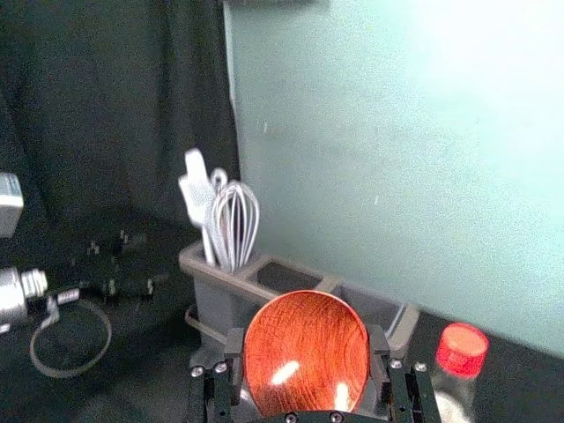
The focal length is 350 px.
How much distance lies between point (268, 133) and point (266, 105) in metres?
0.074

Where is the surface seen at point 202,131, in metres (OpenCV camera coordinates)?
(-0.214, -0.218, 0.939)

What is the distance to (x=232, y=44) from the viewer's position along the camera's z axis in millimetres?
895

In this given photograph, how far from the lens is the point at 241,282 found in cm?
32.4

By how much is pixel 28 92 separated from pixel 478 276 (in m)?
1.026

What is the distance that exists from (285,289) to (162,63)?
709 millimetres

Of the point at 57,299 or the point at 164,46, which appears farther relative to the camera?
the point at 164,46

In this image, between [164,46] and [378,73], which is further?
[164,46]

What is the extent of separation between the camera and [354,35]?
2.399ft

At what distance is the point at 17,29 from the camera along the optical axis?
0.639 m

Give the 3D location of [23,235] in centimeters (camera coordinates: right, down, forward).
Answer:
(-57.0, 5.2, 75.9)

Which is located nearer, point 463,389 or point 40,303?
point 463,389

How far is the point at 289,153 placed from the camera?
926mm

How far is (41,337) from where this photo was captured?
469 mm

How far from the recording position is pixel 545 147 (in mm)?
628

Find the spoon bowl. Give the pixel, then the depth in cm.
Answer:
(306, 352), 16.0 cm

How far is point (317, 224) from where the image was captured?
960 millimetres

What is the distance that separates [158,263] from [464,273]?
2.196 feet
